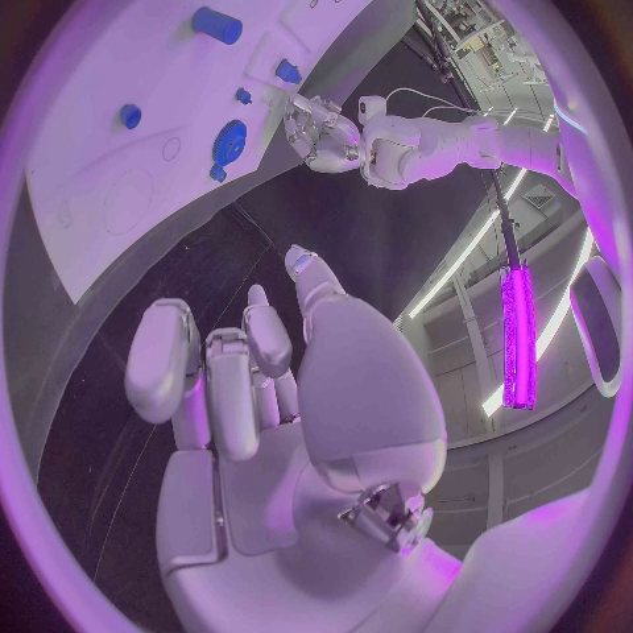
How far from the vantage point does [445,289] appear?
2636 millimetres

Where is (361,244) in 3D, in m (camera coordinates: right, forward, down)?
(0.278, 0.906, -0.305)

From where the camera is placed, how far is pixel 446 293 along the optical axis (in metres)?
2.613

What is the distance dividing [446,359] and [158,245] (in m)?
3.076

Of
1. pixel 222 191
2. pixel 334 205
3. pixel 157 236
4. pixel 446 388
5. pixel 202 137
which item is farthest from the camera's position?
pixel 446 388

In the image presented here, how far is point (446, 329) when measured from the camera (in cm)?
240.1

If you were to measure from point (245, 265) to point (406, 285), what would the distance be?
96.6cm

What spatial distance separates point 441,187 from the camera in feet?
2.250

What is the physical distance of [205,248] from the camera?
61.9 centimetres

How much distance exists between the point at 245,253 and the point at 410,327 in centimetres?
229.6

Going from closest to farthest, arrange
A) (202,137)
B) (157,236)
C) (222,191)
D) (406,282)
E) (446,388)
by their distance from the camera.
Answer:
(202,137) → (157,236) → (222,191) → (406,282) → (446,388)

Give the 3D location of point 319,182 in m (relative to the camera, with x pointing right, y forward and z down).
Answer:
(0.043, 0.726, -0.484)

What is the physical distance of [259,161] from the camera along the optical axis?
33.6cm

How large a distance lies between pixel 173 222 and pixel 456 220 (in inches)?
48.57

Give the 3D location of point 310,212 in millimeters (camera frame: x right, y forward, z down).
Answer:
(1, 814, -400)

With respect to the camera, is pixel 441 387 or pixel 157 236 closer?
pixel 157 236

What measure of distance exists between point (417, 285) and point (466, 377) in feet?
5.896

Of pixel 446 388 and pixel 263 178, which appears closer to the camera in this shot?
pixel 263 178

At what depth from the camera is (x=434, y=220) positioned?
0.793 meters

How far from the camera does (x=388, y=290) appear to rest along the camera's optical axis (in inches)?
42.54

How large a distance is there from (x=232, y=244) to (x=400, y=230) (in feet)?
2.773

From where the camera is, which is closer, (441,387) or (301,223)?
(301,223)

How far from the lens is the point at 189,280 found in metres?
0.574
